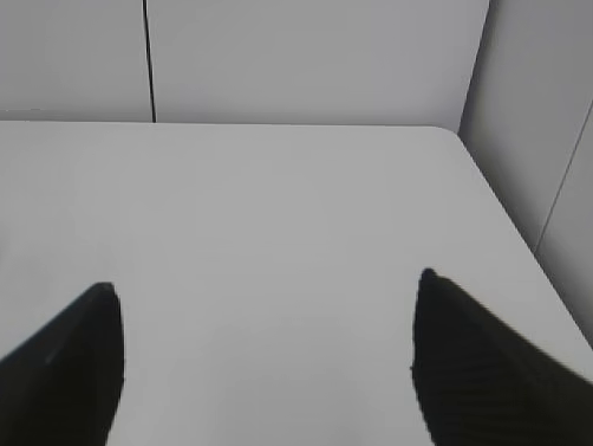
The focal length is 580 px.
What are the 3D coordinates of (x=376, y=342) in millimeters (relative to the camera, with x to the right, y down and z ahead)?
(59, 89, 440)

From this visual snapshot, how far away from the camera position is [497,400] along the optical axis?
86mm

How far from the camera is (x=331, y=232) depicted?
0.541 m

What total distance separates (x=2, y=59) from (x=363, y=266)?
48.1 centimetres

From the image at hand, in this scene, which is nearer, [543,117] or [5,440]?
[5,440]

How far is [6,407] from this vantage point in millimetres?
75

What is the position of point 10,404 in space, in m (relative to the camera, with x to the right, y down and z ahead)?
(-0.037, 0.024, 0.076)

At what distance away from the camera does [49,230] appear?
1.678ft

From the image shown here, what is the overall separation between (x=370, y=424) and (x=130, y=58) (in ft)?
1.608

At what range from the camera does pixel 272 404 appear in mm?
391

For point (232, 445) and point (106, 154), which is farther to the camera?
point (106, 154)

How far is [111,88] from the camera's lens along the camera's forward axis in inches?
27.00

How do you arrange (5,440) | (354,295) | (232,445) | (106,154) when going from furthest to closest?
(106,154) > (354,295) > (232,445) > (5,440)

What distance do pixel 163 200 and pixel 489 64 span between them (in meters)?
0.419

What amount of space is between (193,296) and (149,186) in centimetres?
16.3

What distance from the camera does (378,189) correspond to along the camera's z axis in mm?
602

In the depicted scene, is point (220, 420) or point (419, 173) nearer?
point (220, 420)

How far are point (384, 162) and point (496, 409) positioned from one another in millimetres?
573

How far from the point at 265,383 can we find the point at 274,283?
3.88 inches

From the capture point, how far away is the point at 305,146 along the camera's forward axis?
0.663 metres

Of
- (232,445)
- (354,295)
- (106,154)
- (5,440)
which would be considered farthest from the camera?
(106,154)

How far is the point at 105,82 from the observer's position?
2.234ft

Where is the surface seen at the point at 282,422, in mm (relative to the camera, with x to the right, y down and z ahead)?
(-9, 128, 380)
